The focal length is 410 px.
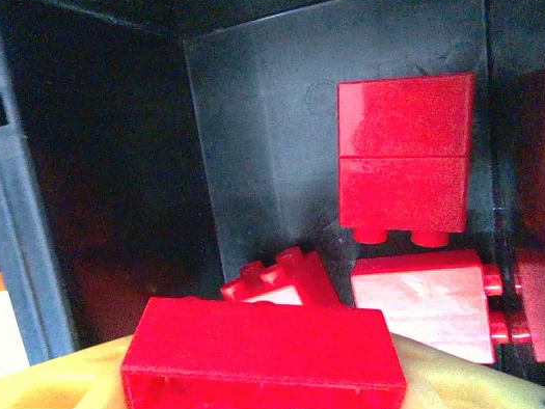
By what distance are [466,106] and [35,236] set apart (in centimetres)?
10.7

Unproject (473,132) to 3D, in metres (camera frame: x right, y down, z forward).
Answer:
(0.061, -0.022, 0.126)

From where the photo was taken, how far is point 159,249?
0.13 m

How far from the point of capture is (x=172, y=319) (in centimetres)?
7.4

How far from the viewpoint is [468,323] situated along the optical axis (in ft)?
0.40

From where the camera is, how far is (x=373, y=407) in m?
0.07

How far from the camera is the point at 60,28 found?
3.82 inches

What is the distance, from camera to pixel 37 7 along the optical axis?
3.60 inches

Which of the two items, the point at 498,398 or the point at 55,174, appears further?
the point at 55,174

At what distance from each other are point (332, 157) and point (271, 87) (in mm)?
32

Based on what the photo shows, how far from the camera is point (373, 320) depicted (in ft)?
0.25

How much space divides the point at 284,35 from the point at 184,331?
10.4cm

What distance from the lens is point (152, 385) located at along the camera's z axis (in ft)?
0.23

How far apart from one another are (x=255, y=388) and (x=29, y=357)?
0.07 meters

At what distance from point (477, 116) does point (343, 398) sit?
95mm

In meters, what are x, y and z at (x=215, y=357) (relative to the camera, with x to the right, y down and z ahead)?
(-0.010, 0.025, 0.067)

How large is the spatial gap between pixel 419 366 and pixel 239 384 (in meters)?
0.03

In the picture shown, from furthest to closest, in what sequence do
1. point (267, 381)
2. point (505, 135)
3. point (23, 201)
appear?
point (505, 135)
point (23, 201)
point (267, 381)

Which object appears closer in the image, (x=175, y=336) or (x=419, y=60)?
(x=175, y=336)

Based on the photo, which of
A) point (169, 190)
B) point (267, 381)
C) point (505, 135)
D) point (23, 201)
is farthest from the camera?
point (169, 190)

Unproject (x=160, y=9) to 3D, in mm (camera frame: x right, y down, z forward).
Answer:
(-33, -57, 118)

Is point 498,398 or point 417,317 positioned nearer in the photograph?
point 498,398

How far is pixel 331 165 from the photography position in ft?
0.46
